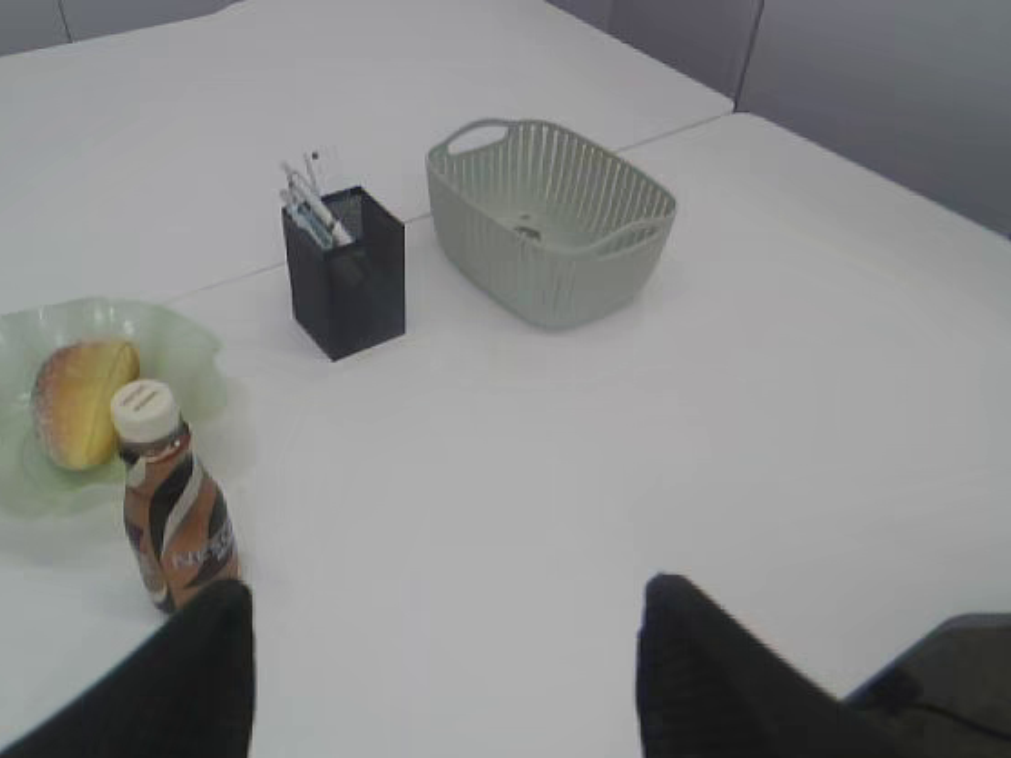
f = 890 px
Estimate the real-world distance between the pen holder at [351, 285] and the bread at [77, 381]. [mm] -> 210 millimetres.
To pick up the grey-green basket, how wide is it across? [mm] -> 229 millimetres.
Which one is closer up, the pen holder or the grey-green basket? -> The pen holder.
